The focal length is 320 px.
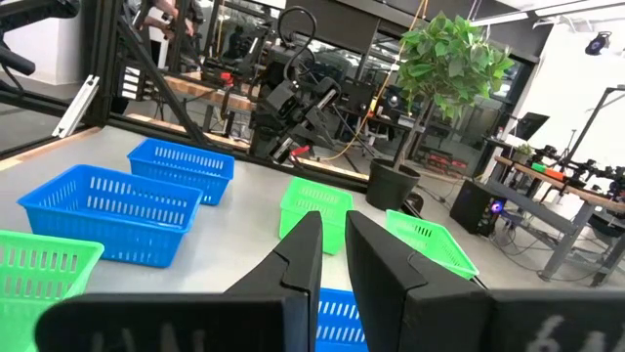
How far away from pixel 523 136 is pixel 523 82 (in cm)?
148.5

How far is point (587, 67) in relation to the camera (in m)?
3.860

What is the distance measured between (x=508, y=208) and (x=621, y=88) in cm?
155.9

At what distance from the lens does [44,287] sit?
260 mm

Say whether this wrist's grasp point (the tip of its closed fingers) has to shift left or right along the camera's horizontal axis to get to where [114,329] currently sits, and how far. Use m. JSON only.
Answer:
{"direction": "left", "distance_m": 0.032}

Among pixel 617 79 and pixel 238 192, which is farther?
pixel 617 79

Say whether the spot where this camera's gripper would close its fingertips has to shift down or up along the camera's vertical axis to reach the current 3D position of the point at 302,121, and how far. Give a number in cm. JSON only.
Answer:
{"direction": "up", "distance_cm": 11.5}

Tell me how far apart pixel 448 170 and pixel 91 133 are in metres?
5.209

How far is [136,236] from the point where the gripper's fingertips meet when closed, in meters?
0.287

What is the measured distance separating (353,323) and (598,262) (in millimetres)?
3742

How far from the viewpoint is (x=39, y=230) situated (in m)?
0.304

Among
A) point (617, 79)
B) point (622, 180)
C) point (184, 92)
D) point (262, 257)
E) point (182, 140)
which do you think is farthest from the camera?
point (617, 79)

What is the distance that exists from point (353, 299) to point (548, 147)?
13.539 feet

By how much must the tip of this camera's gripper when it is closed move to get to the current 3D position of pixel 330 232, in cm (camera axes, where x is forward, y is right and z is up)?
(37.4, 1.9, -6.9)

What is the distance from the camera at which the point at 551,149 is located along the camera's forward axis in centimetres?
340.5

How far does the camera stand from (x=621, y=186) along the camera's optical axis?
2797 millimetres

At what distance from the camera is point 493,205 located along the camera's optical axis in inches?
131.72

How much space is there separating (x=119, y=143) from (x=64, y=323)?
0.701 meters

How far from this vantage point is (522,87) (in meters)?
4.607

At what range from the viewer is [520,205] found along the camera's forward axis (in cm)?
315.9

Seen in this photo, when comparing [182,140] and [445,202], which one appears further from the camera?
[445,202]

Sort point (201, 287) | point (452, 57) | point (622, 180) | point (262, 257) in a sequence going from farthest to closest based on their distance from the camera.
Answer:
point (622, 180) → point (452, 57) → point (262, 257) → point (201, 287)

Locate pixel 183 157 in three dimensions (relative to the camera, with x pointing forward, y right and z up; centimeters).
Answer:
(58.4, -23.5, 3.0)

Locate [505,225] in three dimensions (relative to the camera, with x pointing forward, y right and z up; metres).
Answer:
(3.672, 2.265, -0.594)

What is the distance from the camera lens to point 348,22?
4.558 meters

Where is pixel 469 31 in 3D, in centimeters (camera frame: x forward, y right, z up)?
(57.0, 28.6, 25.7)

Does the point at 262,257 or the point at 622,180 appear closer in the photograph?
the point at 262,257
